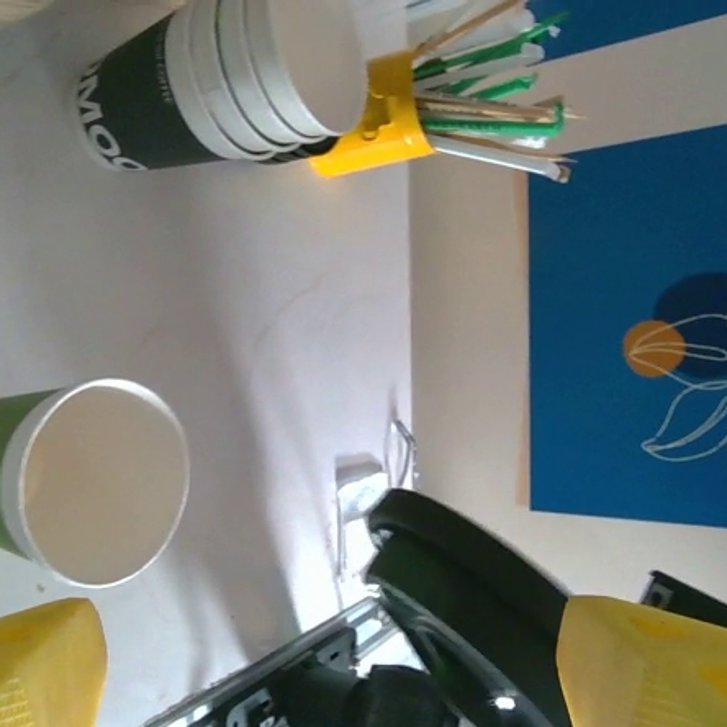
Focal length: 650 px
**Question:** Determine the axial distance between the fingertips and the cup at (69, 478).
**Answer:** 17.1 cm from the fingertips.

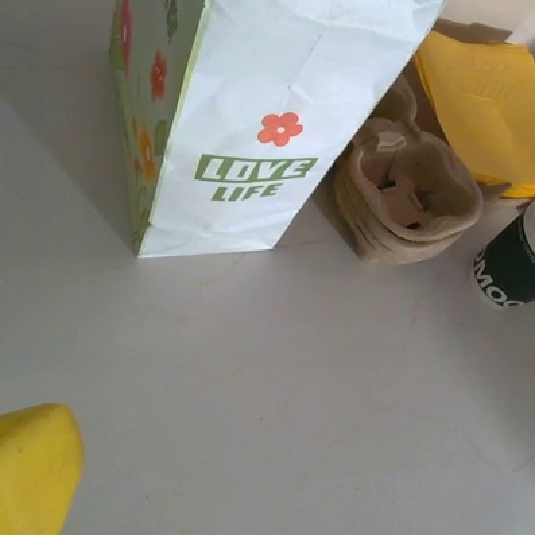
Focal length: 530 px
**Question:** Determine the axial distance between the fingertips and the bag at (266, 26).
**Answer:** 17.8 cm from the fingertips.

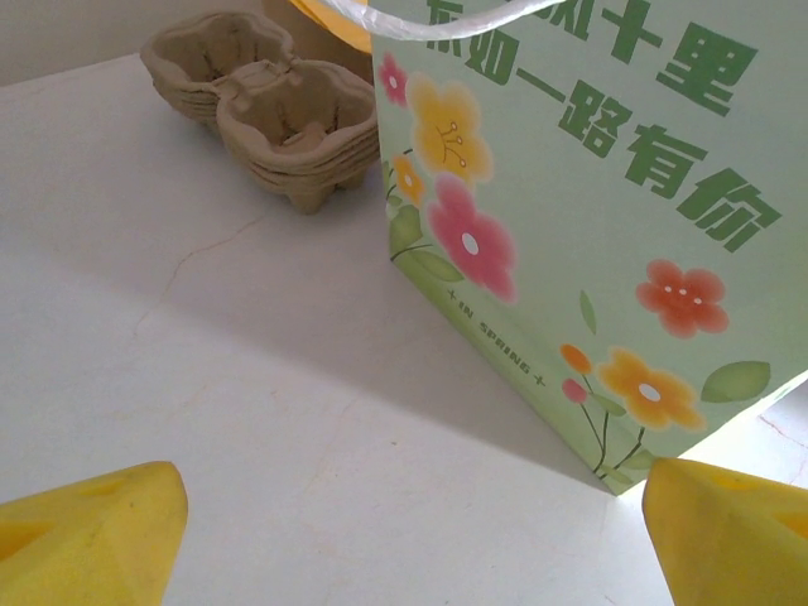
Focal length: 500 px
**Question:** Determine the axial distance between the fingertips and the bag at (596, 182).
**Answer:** 9.9 cm from the fingertips.

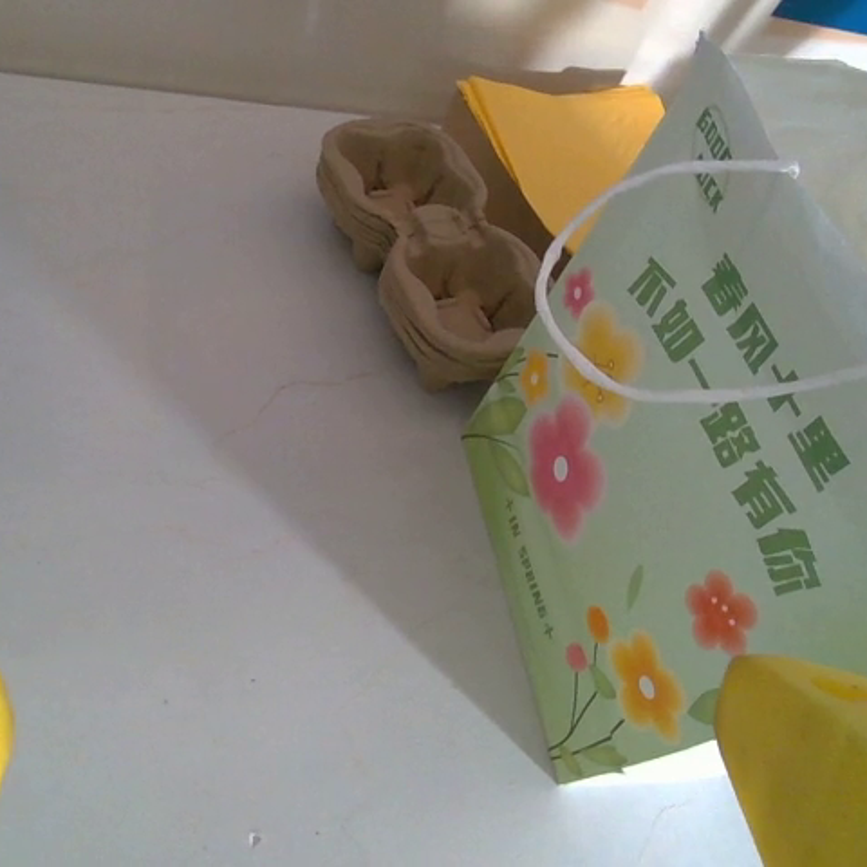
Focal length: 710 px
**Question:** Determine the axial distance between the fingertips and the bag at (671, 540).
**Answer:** 16.0 cm from the fingertips.

